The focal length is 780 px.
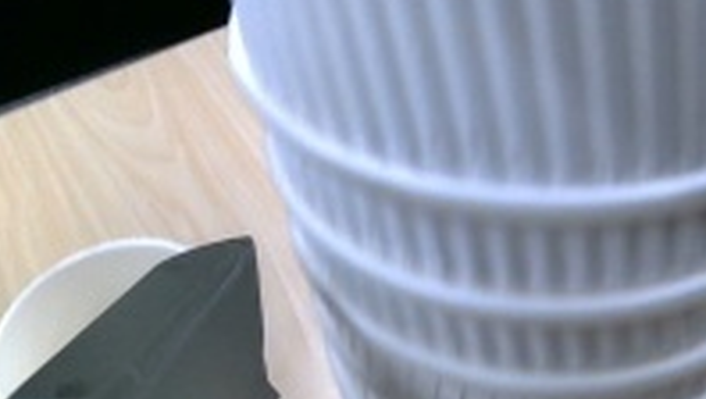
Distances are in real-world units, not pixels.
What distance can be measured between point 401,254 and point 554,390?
2.0cm

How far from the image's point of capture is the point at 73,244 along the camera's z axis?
1.484 feet

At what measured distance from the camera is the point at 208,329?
8.0 cm

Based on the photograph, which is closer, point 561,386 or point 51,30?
point 561,386

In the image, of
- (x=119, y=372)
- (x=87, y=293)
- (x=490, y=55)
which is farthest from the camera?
(x=87, y=293)

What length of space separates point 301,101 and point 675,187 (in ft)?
0.097

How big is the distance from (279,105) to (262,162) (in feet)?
1.339

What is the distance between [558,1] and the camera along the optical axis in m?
0.056

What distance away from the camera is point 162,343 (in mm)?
74

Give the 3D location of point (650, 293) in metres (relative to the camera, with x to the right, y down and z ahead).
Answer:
(0.025, 0.008, 0.061)

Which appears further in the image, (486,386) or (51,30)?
(51,30)

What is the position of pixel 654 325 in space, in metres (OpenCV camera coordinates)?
(0.027, 0.011, 0.065)

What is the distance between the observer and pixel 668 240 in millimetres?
58

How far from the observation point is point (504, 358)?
2.74 inches

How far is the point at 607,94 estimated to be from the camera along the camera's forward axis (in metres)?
0.050

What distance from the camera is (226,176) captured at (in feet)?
1.540

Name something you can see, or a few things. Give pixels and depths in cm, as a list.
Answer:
- ribbed wall (575, 268): 6.0 cm
